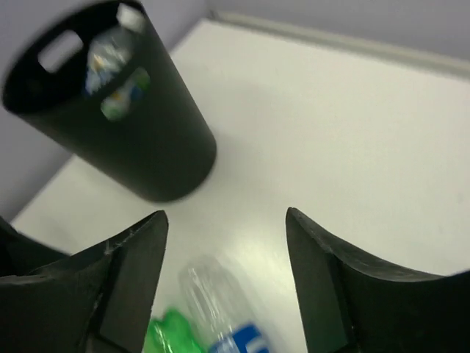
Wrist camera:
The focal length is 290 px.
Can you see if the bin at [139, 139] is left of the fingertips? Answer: yes
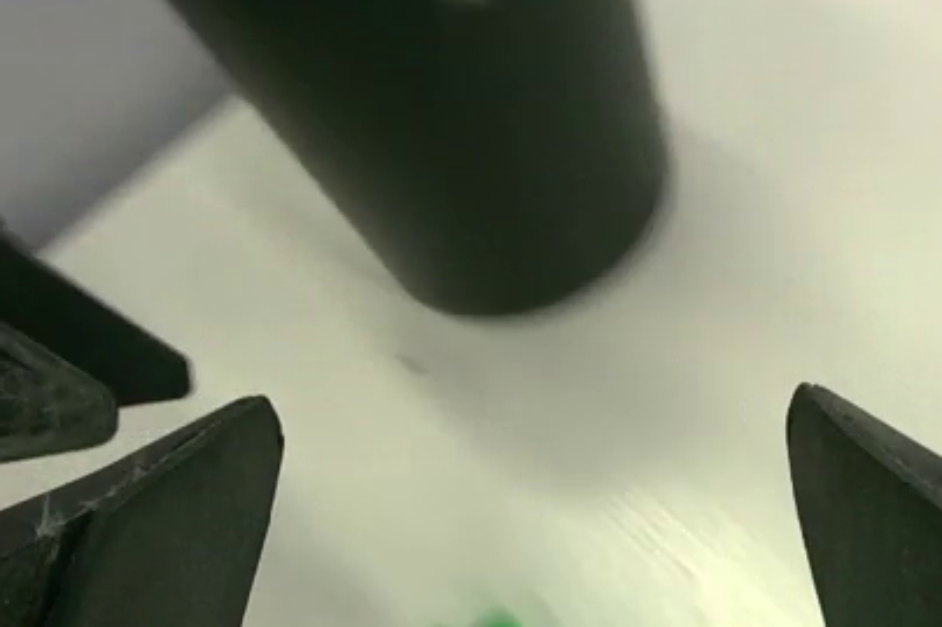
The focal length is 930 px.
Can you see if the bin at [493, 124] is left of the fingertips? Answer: yes
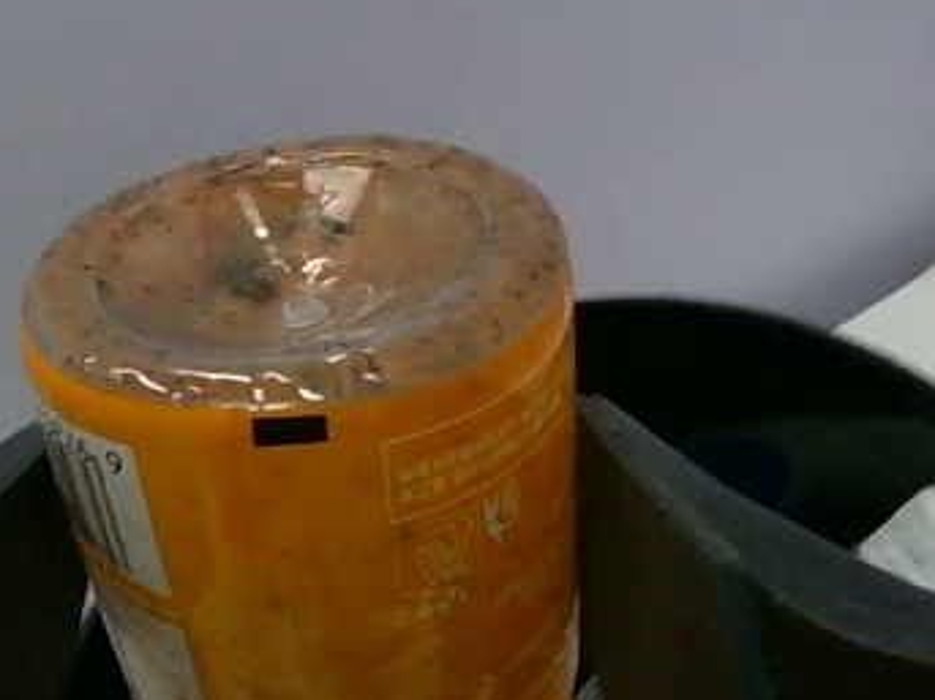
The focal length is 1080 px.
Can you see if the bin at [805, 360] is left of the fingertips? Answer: no
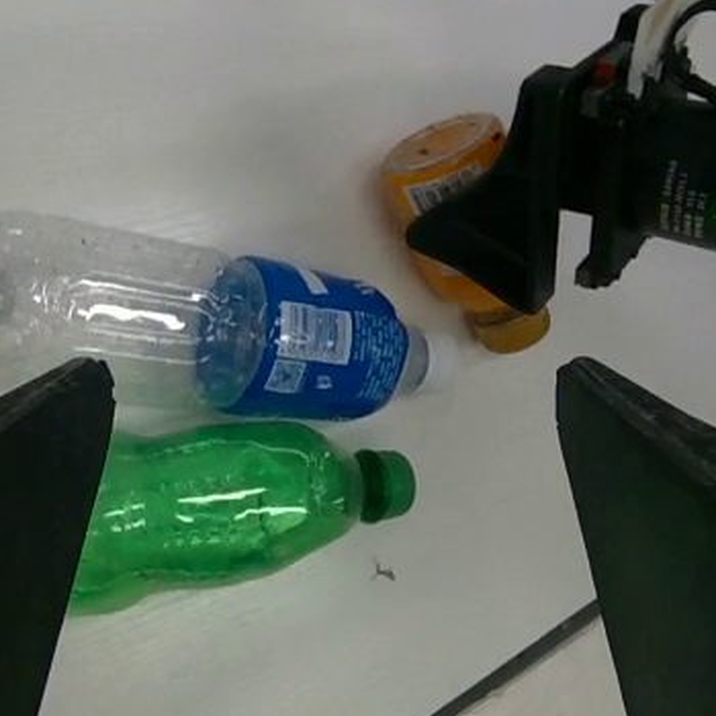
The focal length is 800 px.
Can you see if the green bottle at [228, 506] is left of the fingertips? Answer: yes
